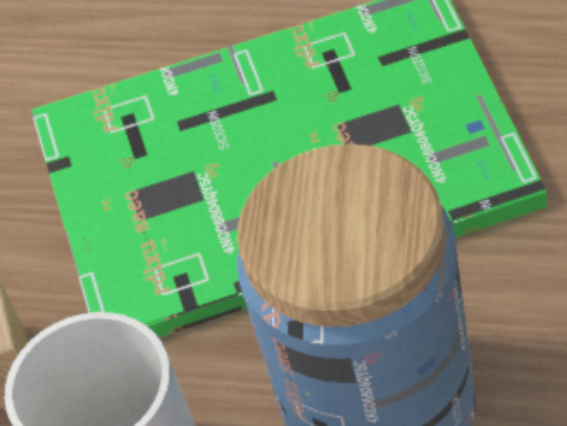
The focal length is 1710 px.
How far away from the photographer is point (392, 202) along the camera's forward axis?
0.66m

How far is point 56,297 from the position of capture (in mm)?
836

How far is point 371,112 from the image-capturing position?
85.9 cm

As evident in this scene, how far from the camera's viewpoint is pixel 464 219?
81.2 cm

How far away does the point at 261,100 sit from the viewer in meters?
0.88

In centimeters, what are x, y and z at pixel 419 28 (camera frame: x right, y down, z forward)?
(7.0, -9.6, 88.8)

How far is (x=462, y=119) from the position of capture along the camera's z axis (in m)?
0.85

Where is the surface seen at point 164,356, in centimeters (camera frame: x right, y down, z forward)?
(-4.8, 5.8, 70.1)

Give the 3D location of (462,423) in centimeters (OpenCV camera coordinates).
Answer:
(7.7, 9.1, 73.5)

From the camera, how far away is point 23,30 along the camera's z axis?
0.95m

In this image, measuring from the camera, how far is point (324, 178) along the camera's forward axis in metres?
0.67

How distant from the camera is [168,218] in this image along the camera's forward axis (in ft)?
2.75
